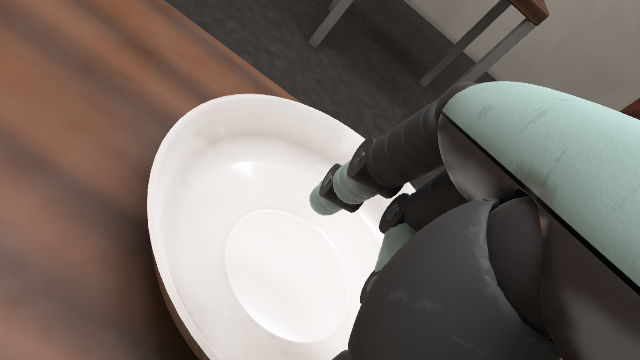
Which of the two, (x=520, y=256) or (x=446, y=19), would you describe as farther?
(x=446, y=19)

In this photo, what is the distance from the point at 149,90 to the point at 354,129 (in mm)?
1553

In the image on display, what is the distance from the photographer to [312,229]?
29.1cm

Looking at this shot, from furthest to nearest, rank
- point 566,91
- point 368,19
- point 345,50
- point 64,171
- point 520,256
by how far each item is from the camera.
point 566,91 > point 368,19 > point 345,50 > point 64,171 > point 520,256

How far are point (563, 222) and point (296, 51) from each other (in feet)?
6.23

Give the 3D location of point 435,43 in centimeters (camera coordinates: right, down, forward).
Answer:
(67.6, -79.9, 290.7)

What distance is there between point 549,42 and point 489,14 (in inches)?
42.08

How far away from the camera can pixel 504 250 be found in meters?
0.07

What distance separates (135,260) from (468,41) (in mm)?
2247

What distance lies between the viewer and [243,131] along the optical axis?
0.896ft

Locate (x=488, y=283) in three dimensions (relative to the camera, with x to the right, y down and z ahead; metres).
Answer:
(0.025, 0.015, 0.072)

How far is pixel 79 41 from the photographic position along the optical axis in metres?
0.28

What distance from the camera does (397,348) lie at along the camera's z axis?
80mm

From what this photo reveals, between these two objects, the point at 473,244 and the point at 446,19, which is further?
the point at 446,19

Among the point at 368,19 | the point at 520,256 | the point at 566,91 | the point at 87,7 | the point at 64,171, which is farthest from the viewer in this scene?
the point at 566,91

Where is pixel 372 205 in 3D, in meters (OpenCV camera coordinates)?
(0.033, 0.016, 0.313)

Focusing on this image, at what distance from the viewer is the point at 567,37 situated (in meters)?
2.95

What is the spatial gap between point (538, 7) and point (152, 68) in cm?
173.1

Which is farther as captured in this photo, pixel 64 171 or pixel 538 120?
pixel 64 171

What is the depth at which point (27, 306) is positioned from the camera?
186 mm

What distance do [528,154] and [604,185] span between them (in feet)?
0.06

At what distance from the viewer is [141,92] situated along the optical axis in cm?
28.3

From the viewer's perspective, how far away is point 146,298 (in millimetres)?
215
